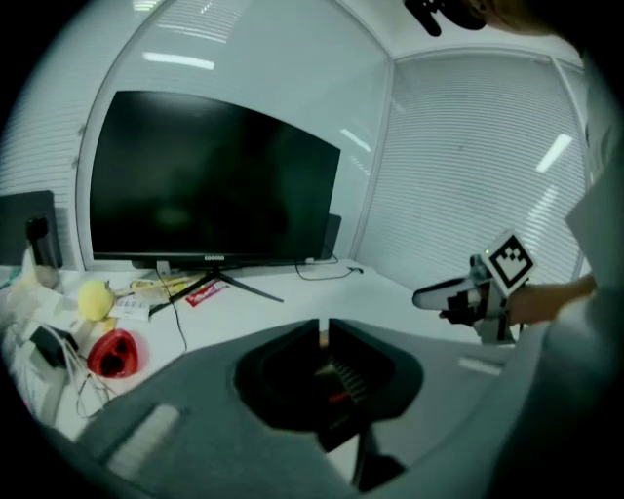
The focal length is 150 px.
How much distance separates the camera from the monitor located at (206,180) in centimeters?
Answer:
The picture puts the monitor located at (206,180) at a depth of 23 centimeters.
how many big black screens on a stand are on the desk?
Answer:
there's one big black screen on a stand.
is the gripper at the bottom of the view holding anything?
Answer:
it doesn't look like it's clearly holding anything, as its jaws are just over the grey surface.
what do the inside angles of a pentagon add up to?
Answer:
they add up to 540 degrees.
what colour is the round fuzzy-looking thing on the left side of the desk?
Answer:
it's yellow.
